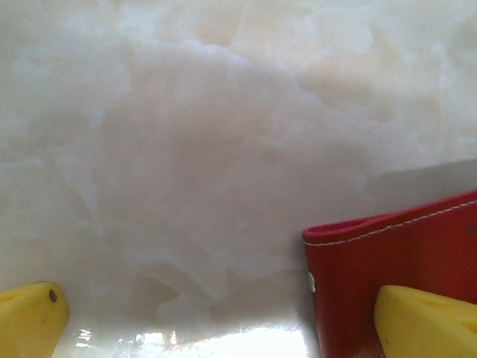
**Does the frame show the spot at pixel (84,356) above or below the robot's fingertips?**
Below.

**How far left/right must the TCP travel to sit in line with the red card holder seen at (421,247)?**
Right 62 millimetres.

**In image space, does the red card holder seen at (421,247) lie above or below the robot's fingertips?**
Above.

